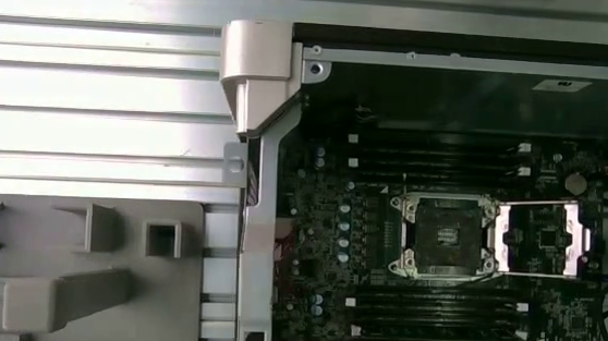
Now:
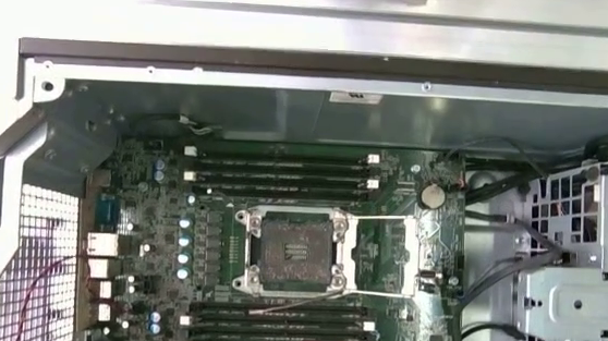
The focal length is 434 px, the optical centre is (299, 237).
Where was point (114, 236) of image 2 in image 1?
[288, 221]
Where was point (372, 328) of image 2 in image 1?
[526, 309]
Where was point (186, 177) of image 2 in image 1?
[351, 163]
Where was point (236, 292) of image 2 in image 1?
[392, 275]
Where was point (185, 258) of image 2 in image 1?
[346, 242]
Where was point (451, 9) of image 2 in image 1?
[581, 4]
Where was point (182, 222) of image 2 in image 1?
[343, 208]
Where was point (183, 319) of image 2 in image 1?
[349, 301]
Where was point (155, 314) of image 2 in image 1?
[317, 296]
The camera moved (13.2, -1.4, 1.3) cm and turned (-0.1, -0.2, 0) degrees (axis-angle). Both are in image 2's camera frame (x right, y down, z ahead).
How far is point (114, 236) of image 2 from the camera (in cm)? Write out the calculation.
Same point in image 1: (288, 221)
Lens distortion: small
Corrected for the turn = (288, 221) rotated by (0.1, 0.2, 0) degrees = (290, 220)
Disparity in x = 290 − 114 = 176 px
Pixels from centre = 290 − 299 = -9 px
Depth = (focal length × move right − pixels from centre × move ahead) / disparity = (434 × 13.2 − (-9) × 1.3) / 176 = (5728.8 − (-11.7)) / 176 = 5740.5 / 176 = 32.6 cm
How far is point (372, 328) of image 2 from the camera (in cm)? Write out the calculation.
Same point in image 1: (526, 309)
Lens distortion: small
Corrected for the turn = (526, 309) rotated by (0.1, 0.2, 0) degrees = (528, 308)
Disparity in x = 528 − 372 = 156 px
Pixels from centre = 528 − 299 = 229 px
Depth = (focal length × move right − pixels from centre × move ahead) / disparity = (434 × 13.2 − 229 × 1.3) / 156 = (5728.8 − 297.7) / 156 = 5431.1 / 156 = 34.8 cm
